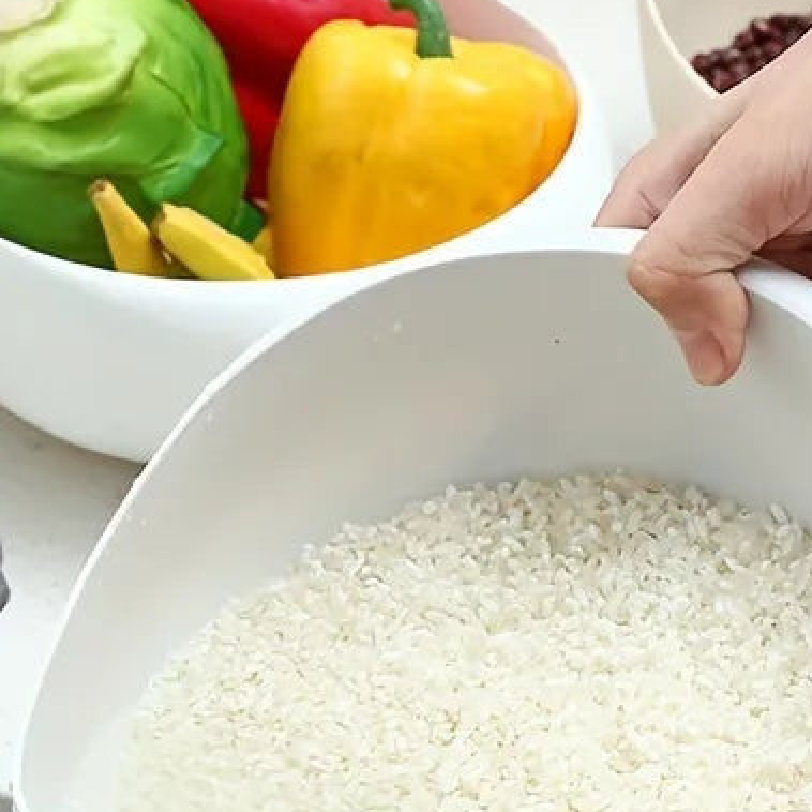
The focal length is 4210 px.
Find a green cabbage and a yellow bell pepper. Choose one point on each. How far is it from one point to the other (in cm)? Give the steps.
Green cabbage: pixel (58, 82), depth ≈ 111.3 cm
Yellow bell pepper: pixel (408, 138), depth ≈ 112.5 cm
Difference across the image ≈ 9.3 cm
Depth difference = 112.5 - 111.3 = 1.2 cm
Straight-line distance = √(difference across the image² + depth difference²) = √(9.3² + 1.2²) = 9.4 cm
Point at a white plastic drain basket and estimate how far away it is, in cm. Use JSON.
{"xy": [363, 463], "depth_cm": 101.0}
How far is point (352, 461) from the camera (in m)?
1.007
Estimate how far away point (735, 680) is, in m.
0.960
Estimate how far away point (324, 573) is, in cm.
100.3
